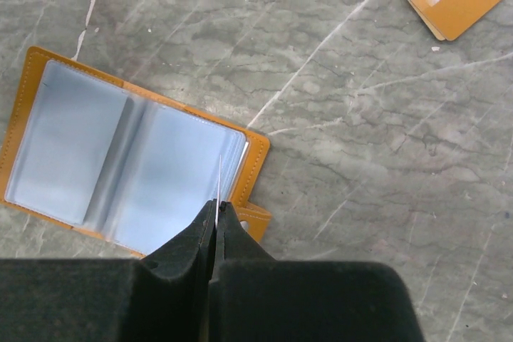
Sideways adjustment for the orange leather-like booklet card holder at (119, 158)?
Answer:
left 6.5 cm
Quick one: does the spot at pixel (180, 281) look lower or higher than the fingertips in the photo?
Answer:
lower
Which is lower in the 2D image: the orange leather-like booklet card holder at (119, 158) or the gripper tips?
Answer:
the gripper tips
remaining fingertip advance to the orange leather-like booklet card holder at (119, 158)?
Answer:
about 4.9 cm
